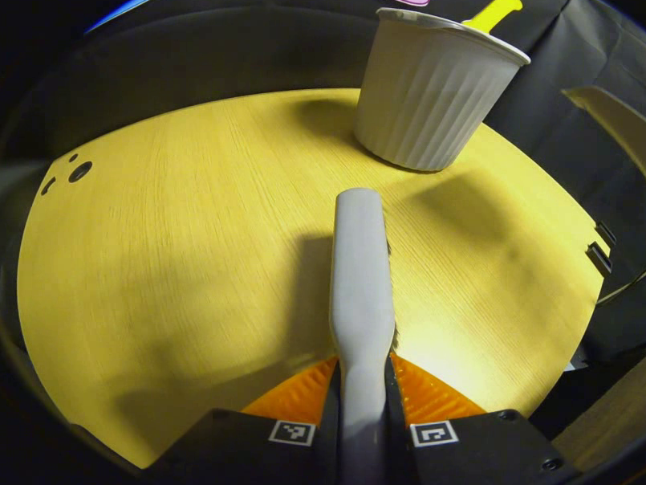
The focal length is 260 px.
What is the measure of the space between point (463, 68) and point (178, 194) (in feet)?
1.19

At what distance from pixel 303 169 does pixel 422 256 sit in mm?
188

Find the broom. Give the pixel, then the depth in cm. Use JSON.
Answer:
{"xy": [360, 287], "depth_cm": 13.3}

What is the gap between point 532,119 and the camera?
1.706 feet

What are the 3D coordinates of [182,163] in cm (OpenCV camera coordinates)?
(-19.4, -11.8, 29.6)

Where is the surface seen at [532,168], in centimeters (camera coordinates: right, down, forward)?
(51.3, -21.9, 45.8)

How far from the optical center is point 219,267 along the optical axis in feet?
0.73

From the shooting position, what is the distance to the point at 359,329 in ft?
0.39

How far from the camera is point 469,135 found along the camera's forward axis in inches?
11.52

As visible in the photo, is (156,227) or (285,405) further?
(156,227)

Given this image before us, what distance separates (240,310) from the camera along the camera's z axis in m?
0.20

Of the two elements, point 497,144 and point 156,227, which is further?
point 497,144

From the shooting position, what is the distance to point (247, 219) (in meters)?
0.26

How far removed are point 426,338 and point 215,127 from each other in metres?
0.44

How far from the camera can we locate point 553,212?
1.172ft

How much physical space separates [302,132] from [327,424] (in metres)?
0.40

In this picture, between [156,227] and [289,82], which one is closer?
[156,227]

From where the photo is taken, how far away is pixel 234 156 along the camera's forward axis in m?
0.31
